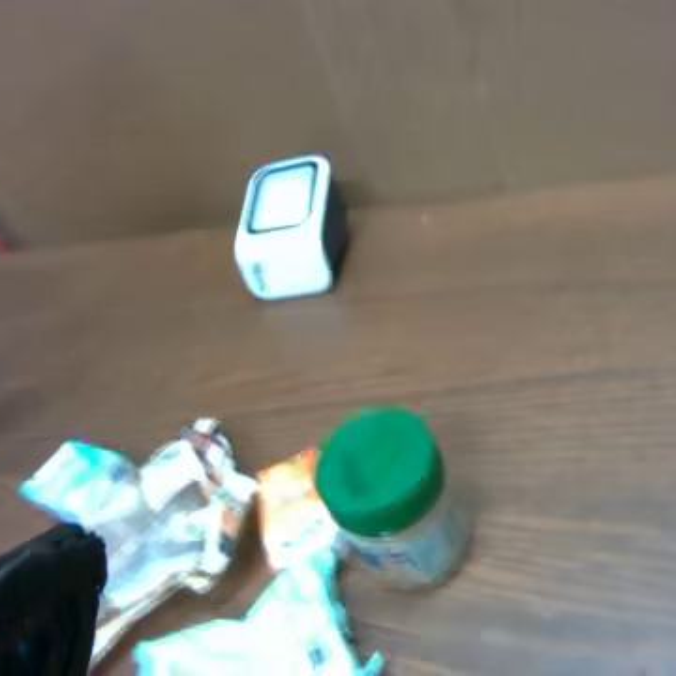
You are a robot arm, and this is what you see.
Suppose something hits the jar @ 382,492 on the side next to the crumpled packets @ 177,507. Does the jar @ 382,492 move left or right in the image?
right
Told to pick the object farther right in the photo, which should the robot choose: the crumpled packets @ 177,507 or the jar @ 382,492?
the jar
